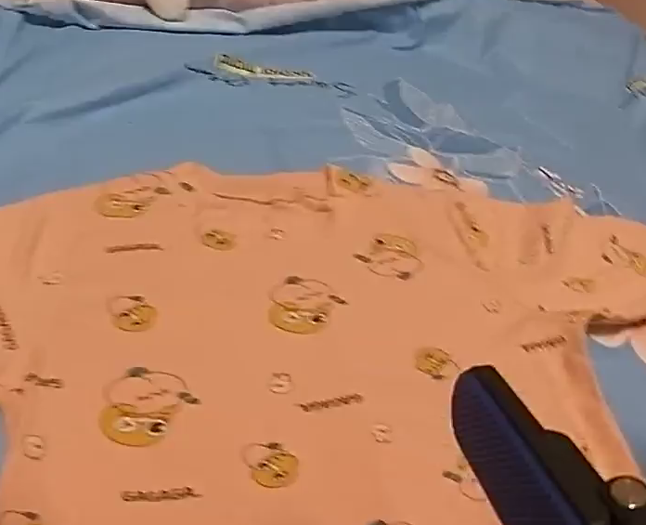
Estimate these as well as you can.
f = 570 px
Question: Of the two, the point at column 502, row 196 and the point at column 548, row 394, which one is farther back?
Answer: The point at column 502, row 196

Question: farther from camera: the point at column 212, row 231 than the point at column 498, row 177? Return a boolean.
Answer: False

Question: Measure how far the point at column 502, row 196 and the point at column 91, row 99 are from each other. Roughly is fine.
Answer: About 36 centimetres

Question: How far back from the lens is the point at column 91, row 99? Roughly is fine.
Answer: About 42 centimetres

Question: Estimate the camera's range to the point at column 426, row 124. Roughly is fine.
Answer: About 54 centimetres

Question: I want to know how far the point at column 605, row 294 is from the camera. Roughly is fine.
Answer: About 40 centimetres

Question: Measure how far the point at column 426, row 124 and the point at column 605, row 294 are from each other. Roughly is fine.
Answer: About 24 centimetres

